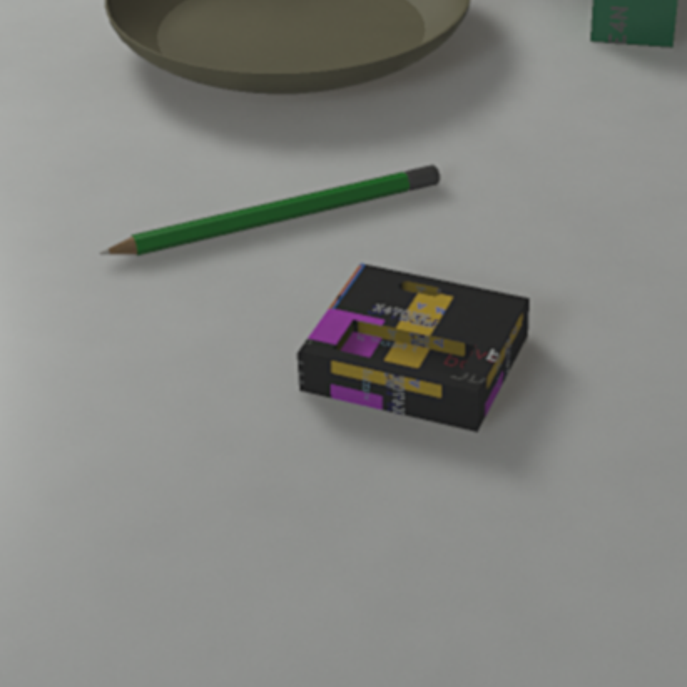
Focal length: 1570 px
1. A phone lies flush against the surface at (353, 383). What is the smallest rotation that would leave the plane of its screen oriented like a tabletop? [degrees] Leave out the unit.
90
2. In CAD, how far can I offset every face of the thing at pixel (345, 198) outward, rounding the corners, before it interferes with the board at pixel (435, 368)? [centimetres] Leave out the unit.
5.6
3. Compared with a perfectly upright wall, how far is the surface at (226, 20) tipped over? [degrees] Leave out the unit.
90
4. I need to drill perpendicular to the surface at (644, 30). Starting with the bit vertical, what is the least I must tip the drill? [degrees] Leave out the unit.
90
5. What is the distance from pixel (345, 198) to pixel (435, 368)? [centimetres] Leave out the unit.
11.6
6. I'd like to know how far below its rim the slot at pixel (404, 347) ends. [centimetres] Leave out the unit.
0.5
